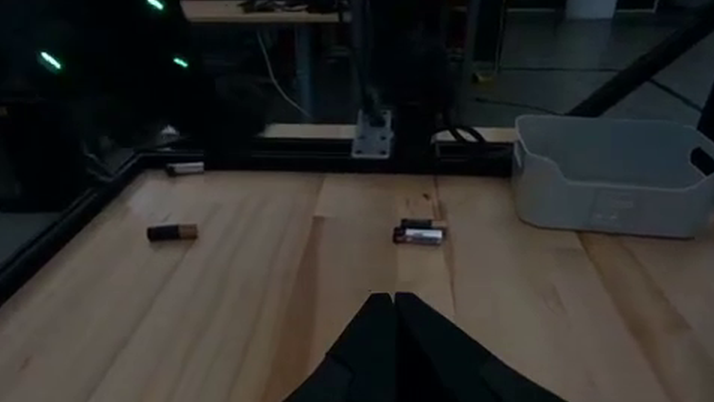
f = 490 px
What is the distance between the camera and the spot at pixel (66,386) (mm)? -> about 328 mm
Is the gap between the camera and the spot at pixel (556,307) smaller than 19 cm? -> no
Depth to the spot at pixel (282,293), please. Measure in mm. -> about 419 mm
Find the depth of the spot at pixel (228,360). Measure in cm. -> about 34.9 cm
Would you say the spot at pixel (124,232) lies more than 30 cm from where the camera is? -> yes
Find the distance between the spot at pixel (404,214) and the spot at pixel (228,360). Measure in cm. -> about 26.3 cm
